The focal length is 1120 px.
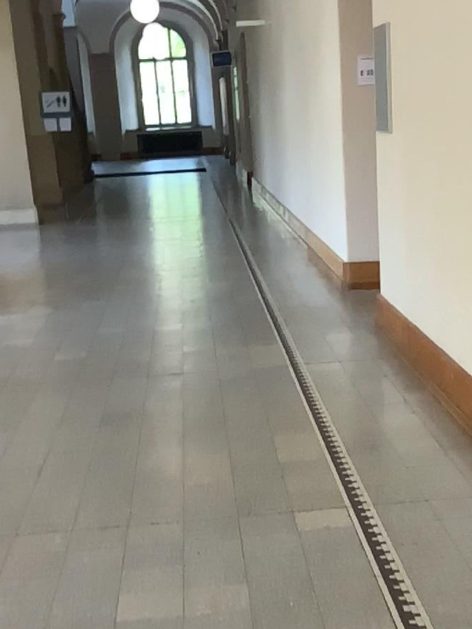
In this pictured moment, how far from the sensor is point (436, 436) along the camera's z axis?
4.79m

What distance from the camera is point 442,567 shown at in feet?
11.3

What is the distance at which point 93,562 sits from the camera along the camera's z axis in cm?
363

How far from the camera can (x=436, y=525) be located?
3.79 metres

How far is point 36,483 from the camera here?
4.48m

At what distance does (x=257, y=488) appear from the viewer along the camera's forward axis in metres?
4.24
